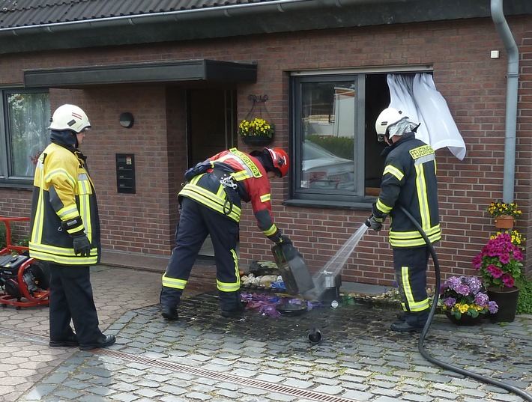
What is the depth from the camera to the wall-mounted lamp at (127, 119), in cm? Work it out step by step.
Edges: (126, 111), (126, 128)
Actual span across the line of sight ≈ 23.0 cm
Apparent span = 128 - 111 = 17 px
Focal length ≈ 680 px
Depth = focal length · actual span / apparent span = 680 · 23.0 / 17 = 920.0 cm
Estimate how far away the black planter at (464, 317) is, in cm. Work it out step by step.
Edges: (444, 313), (485, 317)
Actual span across the line of sight ≈ 38.3 cm
Apparent span = √((485 - 444)² + (317 - 313)²) = 41 px
Depth = focal length · actual span / apparent span = 680 · 38.3 / 41 = 635.2 cm
